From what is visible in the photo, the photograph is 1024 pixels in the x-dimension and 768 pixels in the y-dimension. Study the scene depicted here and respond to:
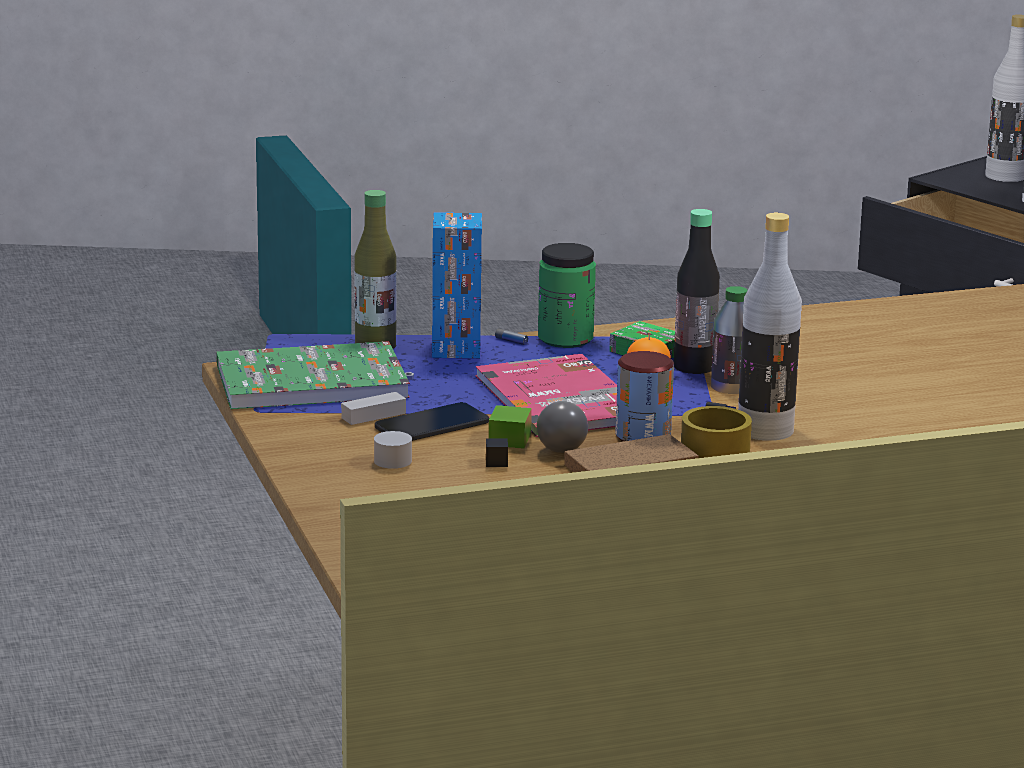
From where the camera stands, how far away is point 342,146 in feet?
21.238

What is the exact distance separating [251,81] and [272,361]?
296.1 centimetres

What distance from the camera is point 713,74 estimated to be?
6.355m

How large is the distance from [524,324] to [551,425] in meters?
2.814

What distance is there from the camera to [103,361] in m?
5.831

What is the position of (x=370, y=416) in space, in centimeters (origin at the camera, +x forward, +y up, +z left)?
(342.8, -4.4, 19.1)

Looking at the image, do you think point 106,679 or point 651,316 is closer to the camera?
point 106,679

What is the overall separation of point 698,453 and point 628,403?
11.7 cm

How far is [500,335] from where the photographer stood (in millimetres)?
3727

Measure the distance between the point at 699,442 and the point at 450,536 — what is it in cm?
53.9

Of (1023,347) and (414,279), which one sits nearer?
(1023,347)

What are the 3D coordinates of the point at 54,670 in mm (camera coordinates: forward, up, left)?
(4425, -498, 795)

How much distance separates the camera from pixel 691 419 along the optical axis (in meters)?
3.355

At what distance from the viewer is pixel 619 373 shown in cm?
335.0

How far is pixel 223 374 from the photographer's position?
3547 millimetres

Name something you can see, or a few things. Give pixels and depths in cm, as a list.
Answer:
- block [373,408]: 342.7 cm

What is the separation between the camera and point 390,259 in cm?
363.5

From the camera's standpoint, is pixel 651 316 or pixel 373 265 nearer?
pixel 373 265
